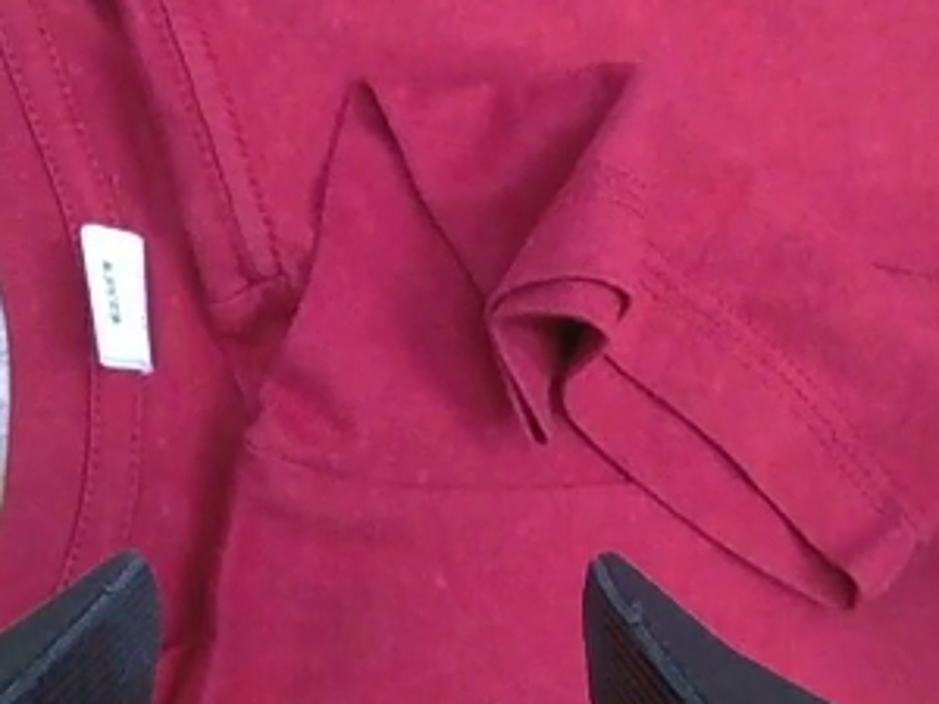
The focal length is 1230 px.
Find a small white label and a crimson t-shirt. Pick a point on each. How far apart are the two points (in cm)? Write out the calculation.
Small white label: pixel (117, 289), depth ≈ 23.3 cm
Crimson t-shirt: pixel (834, 255), depth ≈ 27.2 cm
Difference across the image ≈ 15.0 cm
Depth difference = 27.2 − 23.3 = 3.9 cm
Distance = √(difference across the image² + depth difference²) = √(15.0² + 3.9²) = 15.5 cm
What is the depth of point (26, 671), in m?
0.105
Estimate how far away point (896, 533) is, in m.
0.283
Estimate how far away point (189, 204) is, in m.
0.236
